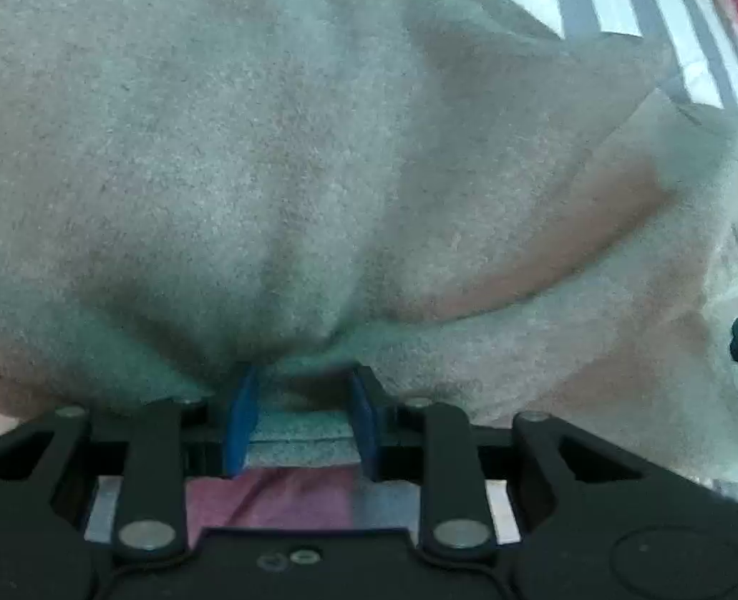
camera-to-spot at pixel <258, 17> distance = 7.0 inches
distance camera to the spot at pixel <230, 493> = 5.4 inches
the spot at pixel <452, 473> range from camera = 3.2 inches
